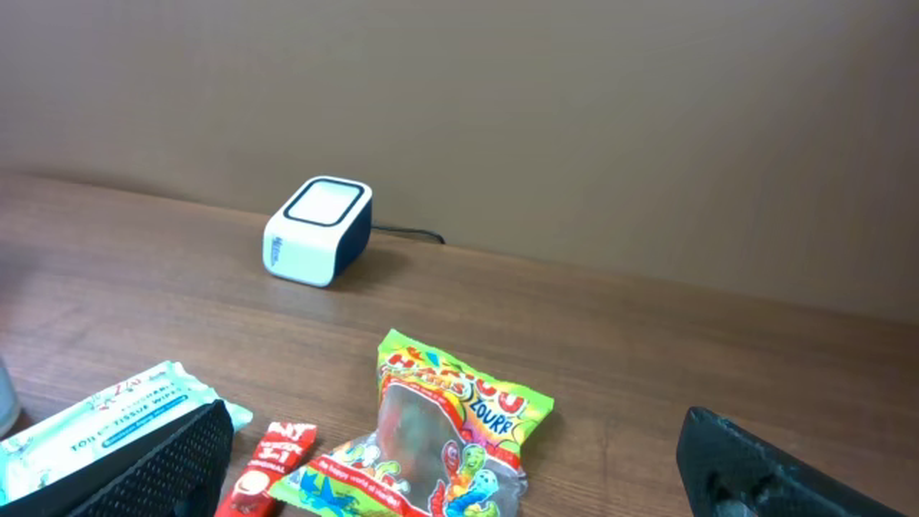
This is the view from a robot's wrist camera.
Could a parallel gripper set to 4 cm close around the white barcode scanner at column 318, row 230? Yes or no?
no

What is the longest measurement of the white barcode scanner at column 318, row 230?
14.3 cm

How far off is the red stick sachet at column 285, row 444 from whoever took this picture?
30.1 cm

Let me know the depth of the white barcode scanner at column 318, row 230.
49.5 cm

